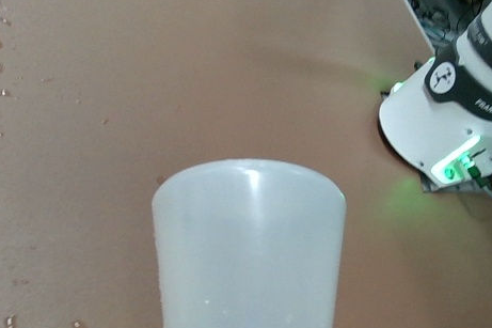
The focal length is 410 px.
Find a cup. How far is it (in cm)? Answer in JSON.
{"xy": [250, 229], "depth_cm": 11.9}
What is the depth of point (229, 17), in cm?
58.8
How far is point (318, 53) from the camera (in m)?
0.639
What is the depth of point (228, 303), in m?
0.119
